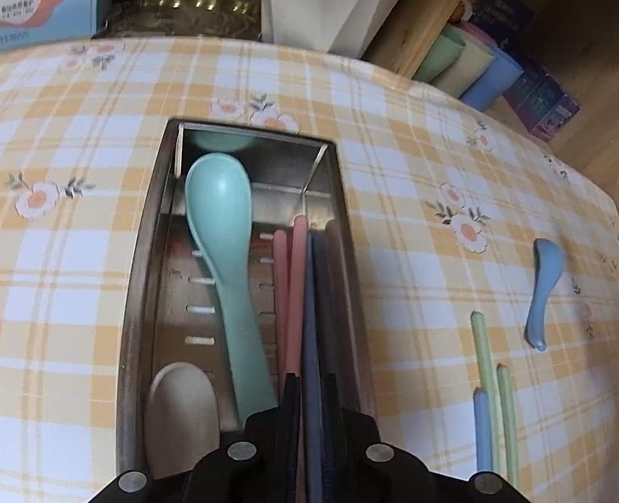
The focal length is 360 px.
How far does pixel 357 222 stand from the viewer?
0.232 metres

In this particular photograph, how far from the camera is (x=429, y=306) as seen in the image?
8.41 inches

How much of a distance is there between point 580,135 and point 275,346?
0.668 m

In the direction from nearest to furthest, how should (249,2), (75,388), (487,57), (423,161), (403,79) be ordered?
(75,388), (423,161), (403,79), (487,57), (249,2)

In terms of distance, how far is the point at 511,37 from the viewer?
1.783 ft

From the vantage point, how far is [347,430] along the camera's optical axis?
81 millimetres

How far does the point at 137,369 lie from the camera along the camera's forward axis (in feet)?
0.356

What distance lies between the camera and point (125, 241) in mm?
173

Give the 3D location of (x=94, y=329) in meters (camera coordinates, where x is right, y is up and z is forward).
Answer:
(-0.103, -0.034, 0.144)

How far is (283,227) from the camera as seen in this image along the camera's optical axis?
0.208m

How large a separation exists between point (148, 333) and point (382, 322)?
0.413ft

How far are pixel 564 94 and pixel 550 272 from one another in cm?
42.8

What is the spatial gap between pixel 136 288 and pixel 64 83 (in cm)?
23.8

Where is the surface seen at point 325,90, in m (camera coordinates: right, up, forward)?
(0.014, 0.150, 0.305)

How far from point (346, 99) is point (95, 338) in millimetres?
280

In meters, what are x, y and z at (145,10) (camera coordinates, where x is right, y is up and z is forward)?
(-0.225, 0.348, 0.376)

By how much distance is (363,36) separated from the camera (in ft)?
1.080

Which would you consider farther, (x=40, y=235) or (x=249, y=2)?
(x=249, y=2)

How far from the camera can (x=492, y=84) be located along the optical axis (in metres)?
0.436

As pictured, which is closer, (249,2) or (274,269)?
(274,269)

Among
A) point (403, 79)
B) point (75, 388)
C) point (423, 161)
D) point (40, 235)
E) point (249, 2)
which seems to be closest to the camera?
point (75, 388)

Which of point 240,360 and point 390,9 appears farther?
point 390,9

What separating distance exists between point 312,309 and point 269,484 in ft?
0.373
